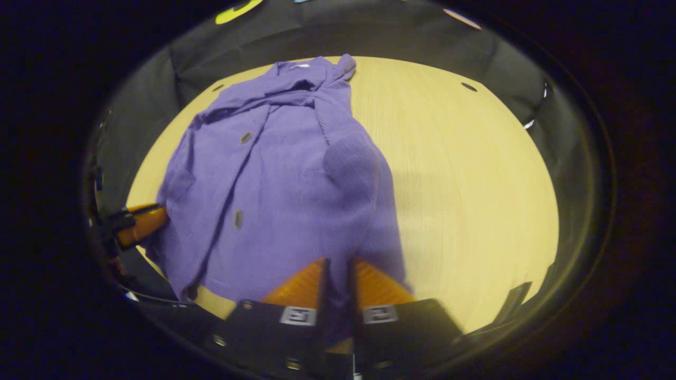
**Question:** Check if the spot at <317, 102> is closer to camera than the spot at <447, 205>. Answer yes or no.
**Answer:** no

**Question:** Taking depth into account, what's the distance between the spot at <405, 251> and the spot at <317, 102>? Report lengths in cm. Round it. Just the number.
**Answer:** 24

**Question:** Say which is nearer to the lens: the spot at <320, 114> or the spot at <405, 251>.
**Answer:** spot at <405, 251>

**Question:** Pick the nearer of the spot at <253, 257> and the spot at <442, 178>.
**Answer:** spot at <253, 257>

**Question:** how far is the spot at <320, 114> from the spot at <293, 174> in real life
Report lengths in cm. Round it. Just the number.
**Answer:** 10

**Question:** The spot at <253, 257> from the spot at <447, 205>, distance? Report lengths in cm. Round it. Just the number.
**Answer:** 20

